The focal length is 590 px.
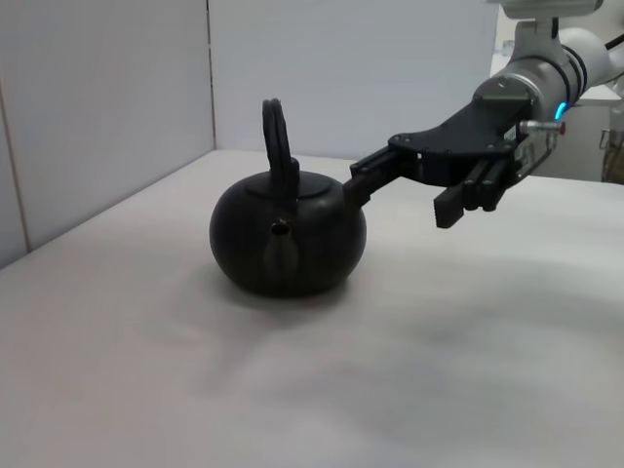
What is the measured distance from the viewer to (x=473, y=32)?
76.7 centimetres

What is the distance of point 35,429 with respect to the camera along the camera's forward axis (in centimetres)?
35.0

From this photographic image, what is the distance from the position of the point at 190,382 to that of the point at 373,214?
0.35 meters

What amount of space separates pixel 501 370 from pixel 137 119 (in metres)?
0.51

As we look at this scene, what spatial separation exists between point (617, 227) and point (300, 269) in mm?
379

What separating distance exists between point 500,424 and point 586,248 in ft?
0.98

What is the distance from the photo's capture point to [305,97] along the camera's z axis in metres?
0.86

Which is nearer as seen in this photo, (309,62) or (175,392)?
(175,392)

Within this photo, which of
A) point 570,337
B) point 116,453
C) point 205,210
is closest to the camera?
point 116,453

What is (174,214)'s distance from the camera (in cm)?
67.2

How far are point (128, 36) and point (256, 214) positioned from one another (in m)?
0.34

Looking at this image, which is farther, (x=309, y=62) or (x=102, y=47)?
(x=309, y=62)

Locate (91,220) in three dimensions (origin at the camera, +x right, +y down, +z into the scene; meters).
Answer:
(-0.234, -0.017, 0.652)

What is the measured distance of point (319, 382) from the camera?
0.39 metres

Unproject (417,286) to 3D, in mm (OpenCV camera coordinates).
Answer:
(97, 43, 514)

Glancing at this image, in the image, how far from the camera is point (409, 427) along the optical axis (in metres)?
0.35

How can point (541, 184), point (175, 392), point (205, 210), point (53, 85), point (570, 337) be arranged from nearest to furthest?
point (175, 392) < point (570, 337) < point (53, 85) < point (205, 210) < point (541, 184)

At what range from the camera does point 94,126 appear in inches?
25.26

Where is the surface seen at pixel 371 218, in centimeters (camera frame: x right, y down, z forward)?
(7.4, -2.0, 66.0)

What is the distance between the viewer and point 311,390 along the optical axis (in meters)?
0.38

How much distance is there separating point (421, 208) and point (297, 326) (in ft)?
0.97

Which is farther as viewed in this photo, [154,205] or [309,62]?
[309,62]

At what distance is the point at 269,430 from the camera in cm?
34.9
